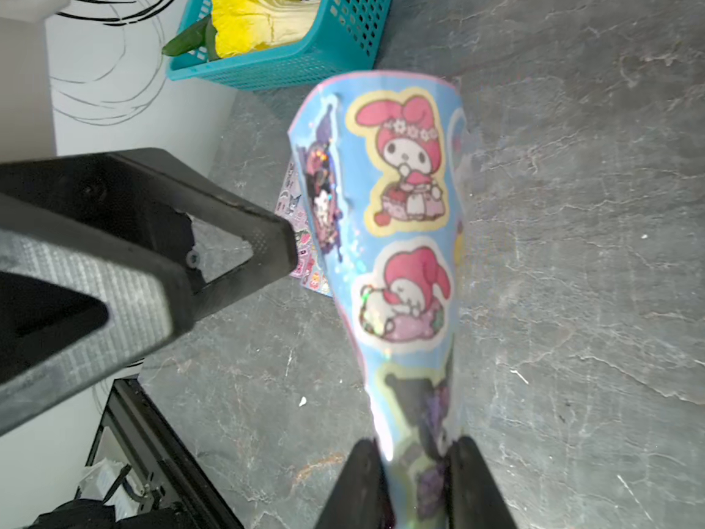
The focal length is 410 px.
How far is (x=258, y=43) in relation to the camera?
486mm

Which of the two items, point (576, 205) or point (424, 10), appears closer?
point (576, 205)

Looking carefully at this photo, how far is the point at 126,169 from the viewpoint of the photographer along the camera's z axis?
0.15 meters

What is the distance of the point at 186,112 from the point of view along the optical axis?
28.37 inches

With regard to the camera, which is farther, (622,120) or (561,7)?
(561,7)

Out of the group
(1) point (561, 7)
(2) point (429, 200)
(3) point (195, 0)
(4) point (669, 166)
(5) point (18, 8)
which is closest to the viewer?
(2) point (429, 200)

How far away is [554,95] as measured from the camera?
300 mm

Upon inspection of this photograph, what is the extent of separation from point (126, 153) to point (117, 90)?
1.995ft

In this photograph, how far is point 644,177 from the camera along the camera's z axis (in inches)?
9.71

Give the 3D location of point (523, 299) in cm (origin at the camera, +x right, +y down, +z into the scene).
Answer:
(12.8, 2.4, 29.5)

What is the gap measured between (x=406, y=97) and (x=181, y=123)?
0.72 meters

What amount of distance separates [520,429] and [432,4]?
39.3cm

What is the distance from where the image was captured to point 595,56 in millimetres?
281

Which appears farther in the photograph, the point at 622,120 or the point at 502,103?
the point at 502,103

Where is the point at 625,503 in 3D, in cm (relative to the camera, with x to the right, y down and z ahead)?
(16.2, 13.1, 23.3)

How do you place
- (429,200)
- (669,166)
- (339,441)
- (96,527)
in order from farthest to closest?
(96,527) → (339,441) → (669,166) → (429,200)

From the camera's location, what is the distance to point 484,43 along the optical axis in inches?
14.05

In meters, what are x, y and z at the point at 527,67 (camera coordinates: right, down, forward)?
(0.150, -0.158, 0.321)

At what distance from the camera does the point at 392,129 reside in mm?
86

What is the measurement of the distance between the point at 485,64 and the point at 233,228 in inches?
12.31

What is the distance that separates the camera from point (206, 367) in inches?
22.95

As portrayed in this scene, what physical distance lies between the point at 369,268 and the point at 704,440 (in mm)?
246

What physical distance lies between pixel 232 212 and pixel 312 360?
0.33 m
